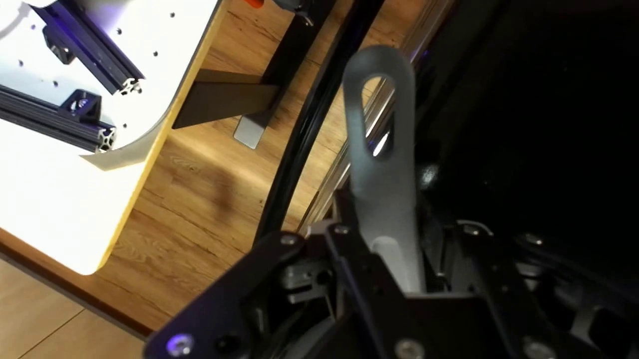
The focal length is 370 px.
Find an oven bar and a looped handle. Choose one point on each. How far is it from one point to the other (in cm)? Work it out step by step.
Oven bar: pixel (304, 139), depth ~ 33.5 cm
Looped handle: pixel (382, 184), depth ~ 16.8 cm
Difference across the image ~ 5.9 cm
Depth difference = 33.5 - 16.8 = 16.7 cm
Straight-line distance = sqrt(difference across the image**2 + depth difference**2) = sqrt(5.9**2 + 16.7**2) = 17.7 cm
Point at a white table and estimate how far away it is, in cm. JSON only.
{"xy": [55, 199], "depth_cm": 41.4}
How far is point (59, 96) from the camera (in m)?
0.373
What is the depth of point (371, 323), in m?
0.077
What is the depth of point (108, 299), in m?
1.437
